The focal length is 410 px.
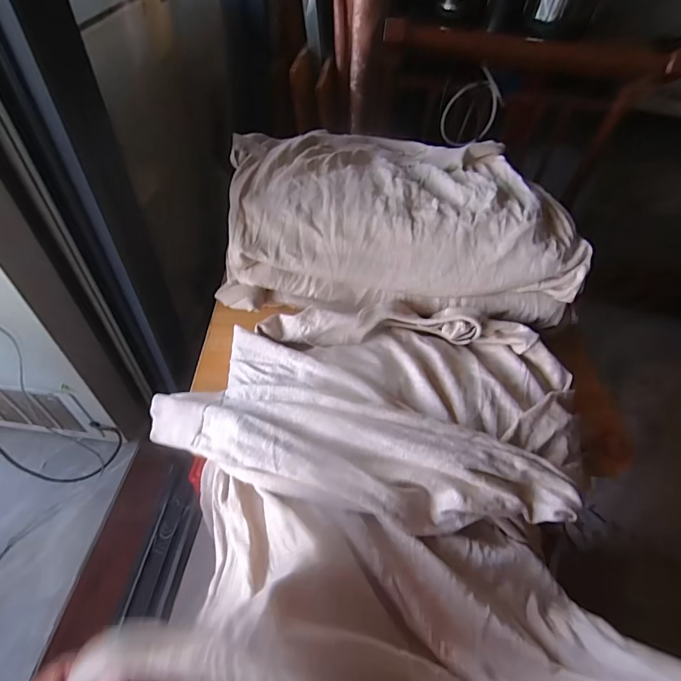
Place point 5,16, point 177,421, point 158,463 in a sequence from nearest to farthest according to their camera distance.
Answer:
point 5,16, point 177,421, point 158,463

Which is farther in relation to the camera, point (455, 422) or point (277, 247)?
point (277, 247)

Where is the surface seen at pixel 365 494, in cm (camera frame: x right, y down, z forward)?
(2.3, 14.6, 38.6)

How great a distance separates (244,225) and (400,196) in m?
0.206

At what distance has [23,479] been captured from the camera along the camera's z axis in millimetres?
910

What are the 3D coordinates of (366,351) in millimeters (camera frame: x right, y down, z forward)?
(32, 14, 506)

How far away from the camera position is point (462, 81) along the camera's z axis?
3.008ft

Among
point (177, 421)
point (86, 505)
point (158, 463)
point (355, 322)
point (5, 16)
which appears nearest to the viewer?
point (5, 16)

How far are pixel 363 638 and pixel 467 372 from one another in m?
0.295

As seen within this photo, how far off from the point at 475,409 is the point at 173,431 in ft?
1.114

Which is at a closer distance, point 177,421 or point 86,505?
point 177,421

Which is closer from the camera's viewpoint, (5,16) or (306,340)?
(5,16)

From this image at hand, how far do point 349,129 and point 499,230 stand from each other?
606 millimetres

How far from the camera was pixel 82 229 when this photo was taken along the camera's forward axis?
0.479 m

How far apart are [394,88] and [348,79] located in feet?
0.355

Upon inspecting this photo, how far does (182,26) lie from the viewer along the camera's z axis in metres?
0.864

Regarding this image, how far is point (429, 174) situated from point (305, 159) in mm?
177

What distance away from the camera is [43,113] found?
378 mm

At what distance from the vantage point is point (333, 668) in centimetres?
26.9

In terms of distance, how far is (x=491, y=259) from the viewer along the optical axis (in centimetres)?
52.3

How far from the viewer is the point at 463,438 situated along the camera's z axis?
0.422m

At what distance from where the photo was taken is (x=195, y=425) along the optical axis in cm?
44.7

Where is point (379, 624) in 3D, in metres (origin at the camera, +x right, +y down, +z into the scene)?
(0.033, 0.239, 0.344)
